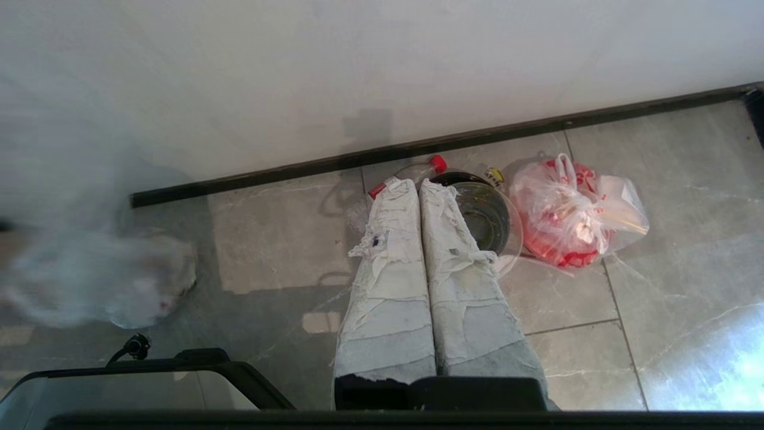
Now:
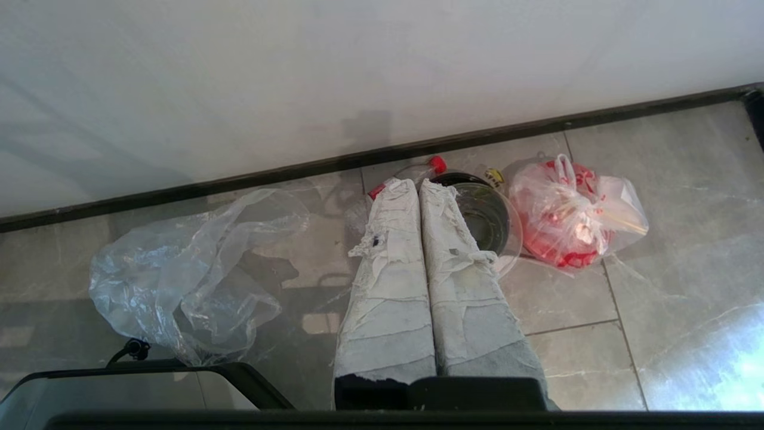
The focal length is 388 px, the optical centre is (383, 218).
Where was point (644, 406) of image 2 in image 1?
[645, 406]
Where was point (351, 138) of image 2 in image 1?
[351, 137]
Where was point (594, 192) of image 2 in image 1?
[595, 191]
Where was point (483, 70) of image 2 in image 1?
[484, 69]
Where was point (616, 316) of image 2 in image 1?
[616, 316]
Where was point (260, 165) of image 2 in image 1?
[260, 164]
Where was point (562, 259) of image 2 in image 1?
[562, 258]
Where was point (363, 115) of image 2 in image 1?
[363, 114]
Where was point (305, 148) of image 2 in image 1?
[306, 147]
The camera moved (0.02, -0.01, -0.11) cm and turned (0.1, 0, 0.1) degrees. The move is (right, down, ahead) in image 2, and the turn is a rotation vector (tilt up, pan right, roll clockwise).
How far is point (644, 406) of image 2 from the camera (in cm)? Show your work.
In image 1: (645, 406)
Lens distortion: small
Corrected for the turn = (645, 406) rotated by (-0.1, 0, -0.1) degrees = (646, 406)
Shift in x = 646 - 644 = 2 px, too small to triangulate
Estimated depth ~ 65.4 cm
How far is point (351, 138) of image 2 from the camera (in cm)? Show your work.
In image 1: (351, 137)
Lens distortion: small
Corrected for the turn = (351, 137) rotated by (-0.1, 0, -0.1) degrees = (351, 138)
Shift in x = 351 - 351 = 0 px, too small to triangulate
Estimated depth ~ 67.3 cm
